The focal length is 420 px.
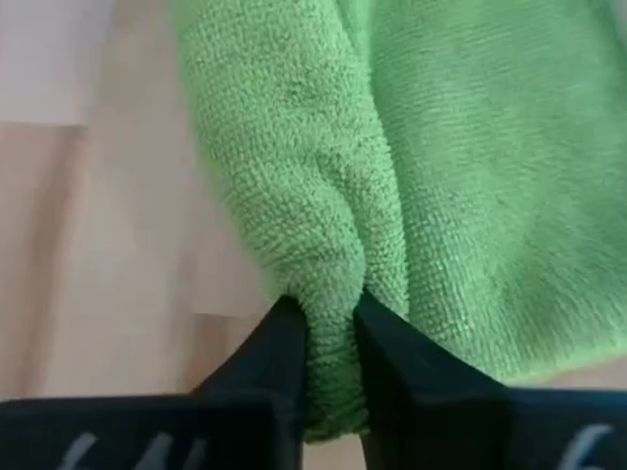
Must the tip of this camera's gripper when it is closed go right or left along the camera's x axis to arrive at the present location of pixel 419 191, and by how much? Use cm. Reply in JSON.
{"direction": "right", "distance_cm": 2.6}

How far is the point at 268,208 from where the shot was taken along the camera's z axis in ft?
0.34

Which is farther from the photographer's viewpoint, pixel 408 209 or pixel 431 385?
pixel 408 209

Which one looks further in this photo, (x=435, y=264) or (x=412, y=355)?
(x=435, y=264)

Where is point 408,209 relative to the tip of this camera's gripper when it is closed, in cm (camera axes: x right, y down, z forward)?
(2.2, -2.6, 0.6)

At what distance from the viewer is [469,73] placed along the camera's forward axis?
0.422 feet

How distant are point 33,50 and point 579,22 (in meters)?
0.17

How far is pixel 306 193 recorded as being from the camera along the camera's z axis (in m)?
0.10

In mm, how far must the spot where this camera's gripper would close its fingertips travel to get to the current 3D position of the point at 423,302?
25

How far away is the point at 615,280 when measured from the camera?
12.0 cm

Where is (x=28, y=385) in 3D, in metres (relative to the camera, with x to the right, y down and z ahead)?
(-0.078, 0.041, 0.109)

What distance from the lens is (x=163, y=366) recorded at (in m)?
0.11

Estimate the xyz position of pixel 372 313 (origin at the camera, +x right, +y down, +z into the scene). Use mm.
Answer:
(12, 17, 91)

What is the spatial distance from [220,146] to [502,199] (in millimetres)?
79

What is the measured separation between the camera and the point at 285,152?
0.11 meters

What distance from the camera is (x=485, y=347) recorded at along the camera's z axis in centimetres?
10.9

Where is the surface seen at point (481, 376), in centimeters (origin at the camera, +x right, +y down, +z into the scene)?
(2.5, 2.1, 6.5)

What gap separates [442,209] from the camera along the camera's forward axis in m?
0.12

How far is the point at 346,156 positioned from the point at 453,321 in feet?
0.16

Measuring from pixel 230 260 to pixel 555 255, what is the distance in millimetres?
88

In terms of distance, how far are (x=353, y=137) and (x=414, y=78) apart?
1.28 inches

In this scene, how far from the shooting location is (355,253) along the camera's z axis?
0.10 meters

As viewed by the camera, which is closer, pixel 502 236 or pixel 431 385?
pixel 431 385

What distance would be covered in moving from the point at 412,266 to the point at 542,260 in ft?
0.12
